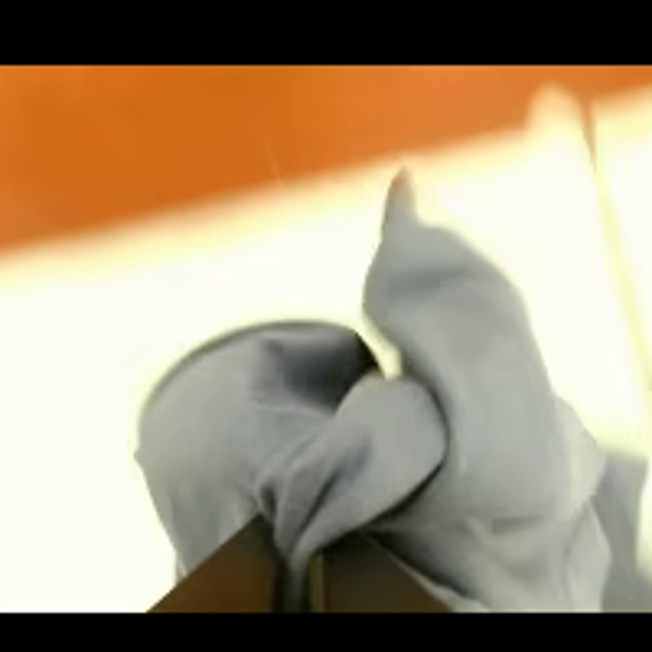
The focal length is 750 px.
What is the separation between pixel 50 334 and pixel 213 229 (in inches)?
5.38

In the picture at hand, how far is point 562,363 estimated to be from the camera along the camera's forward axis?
1.631 ft

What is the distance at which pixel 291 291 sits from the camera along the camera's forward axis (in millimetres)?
523

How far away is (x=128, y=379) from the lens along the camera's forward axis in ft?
1.639

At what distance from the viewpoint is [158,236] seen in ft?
1.781

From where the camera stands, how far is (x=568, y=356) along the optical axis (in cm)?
49.9

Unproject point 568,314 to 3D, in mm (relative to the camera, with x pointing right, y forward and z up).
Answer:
(162, 509, 7)

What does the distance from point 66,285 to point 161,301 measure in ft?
0.233

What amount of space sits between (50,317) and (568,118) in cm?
38.8

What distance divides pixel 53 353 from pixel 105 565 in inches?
5.86

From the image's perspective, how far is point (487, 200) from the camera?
1.764 ft

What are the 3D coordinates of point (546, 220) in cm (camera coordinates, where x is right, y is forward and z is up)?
(15.1, 53.1, 7.3)

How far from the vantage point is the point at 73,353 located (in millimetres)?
507

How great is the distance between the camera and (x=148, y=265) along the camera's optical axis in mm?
534

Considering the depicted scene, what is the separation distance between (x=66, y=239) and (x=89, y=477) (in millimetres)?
177

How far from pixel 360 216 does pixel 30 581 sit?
0.333 metres

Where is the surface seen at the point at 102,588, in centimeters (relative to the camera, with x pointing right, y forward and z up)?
(-14.3, 46.3, -16.8)

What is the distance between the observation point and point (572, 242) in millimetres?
525
